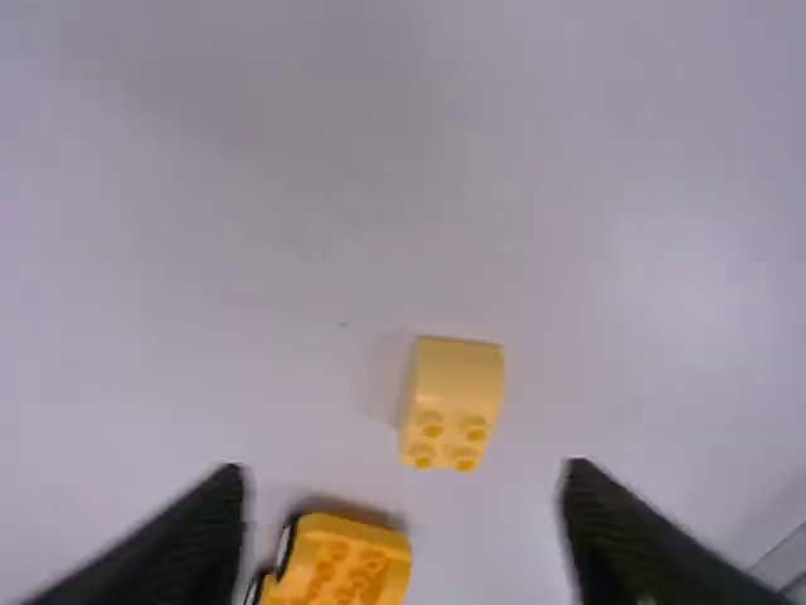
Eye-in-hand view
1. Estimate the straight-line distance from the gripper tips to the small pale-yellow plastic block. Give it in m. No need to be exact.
0.08 meters
